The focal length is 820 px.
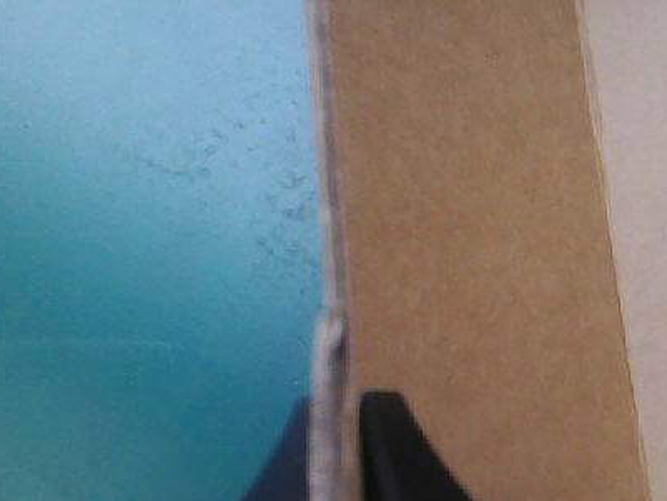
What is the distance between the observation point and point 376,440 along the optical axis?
10.0 centimetres

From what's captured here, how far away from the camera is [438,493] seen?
8.8 centimetres

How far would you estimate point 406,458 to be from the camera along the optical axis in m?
0.10

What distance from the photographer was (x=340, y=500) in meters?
0.09
